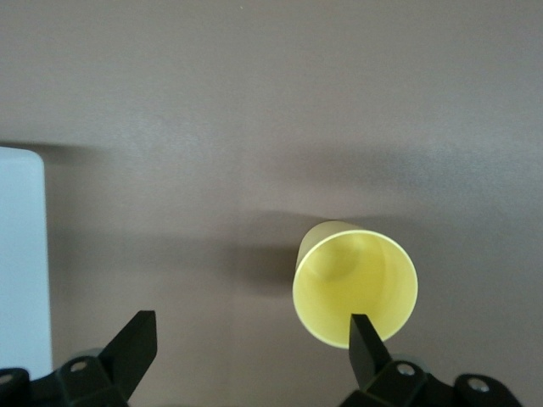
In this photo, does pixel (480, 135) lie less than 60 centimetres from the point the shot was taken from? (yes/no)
yes

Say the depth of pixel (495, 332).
Close to 29.1 centimetres.

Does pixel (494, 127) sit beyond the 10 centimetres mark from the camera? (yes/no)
yes

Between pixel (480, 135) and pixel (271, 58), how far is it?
Roughly 17.9 centimetres.

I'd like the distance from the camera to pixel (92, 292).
Approximately 28.7 centimetres.

